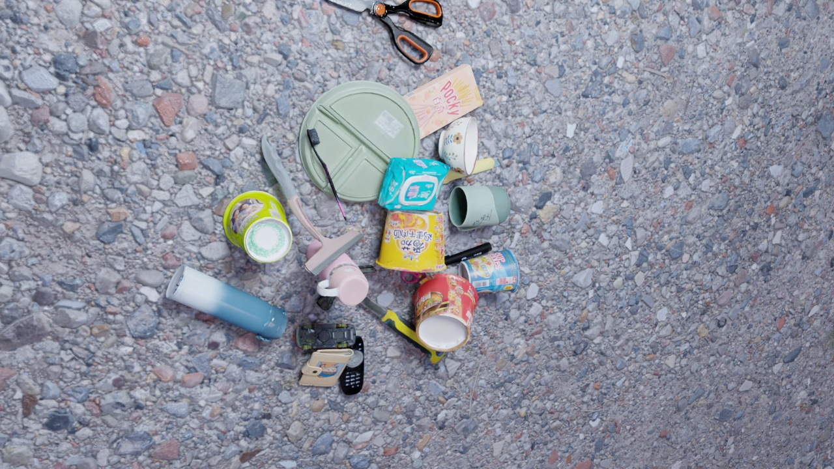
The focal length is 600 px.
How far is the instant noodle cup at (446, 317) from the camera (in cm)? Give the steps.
Opposite edges: (445, 273), (445, 352)
Physical size across the line of sight ≈ 16.1 cm
Apparent size = 352 - 273 = 79 px
Distance = focal length * physical size / apparent size = 600 * 16.1 / 79 = 122.3 cm
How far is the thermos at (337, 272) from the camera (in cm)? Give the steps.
Opposite edges: (307, 259), (369, 287)
Physical size across the line of sight ≈ 12.2 cm
Apparent size = sqrt((369 - 307)^2 + (287 - 259)^2) = 68 px
Distance = focal length * physical size / apparent size = 600 * 12.2 / 68 = 107.6 cm
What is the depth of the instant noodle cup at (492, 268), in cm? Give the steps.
Opposite edges: (458, 270), (519, 270)
Physical size across the line of sight ≈ 13.1 cm
Apparent size = 519 - 458 = 61 px
Distance = focal length * physical size / apparent size = 600 * 13.1 / 61 = 128.9 cm
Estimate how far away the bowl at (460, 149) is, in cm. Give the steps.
Opposite edges: (465, 116), (465, 175)
Physical size across the line of sight ≈ 11.4 cm
Apparent size = 175 - 116 = 59 px
Distance = focal length * physical size / apparent size = 600 * 11.4 / 59 = 115.9 cm
